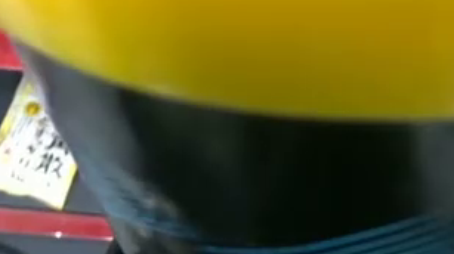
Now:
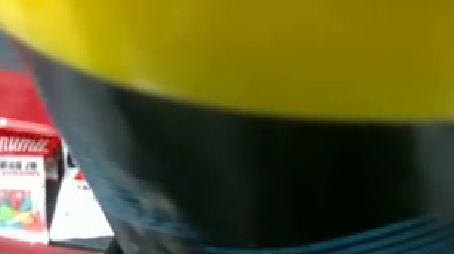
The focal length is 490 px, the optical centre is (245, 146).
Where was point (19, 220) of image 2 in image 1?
out of view
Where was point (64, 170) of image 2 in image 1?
out of view
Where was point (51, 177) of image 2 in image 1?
out of view
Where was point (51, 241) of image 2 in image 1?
out of view
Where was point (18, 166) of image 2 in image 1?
out of view
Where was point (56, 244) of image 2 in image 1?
out of view
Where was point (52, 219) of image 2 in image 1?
out of view
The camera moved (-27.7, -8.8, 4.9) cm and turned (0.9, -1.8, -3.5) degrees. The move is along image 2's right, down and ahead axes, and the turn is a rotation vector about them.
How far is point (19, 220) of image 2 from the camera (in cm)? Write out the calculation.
In image 1: out of view, so can't triangulate
Depth ≈ 67.3 cm
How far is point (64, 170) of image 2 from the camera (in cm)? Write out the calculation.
In image 1: out of view, so can't triangulate
Depth ≈ 69.6 cm
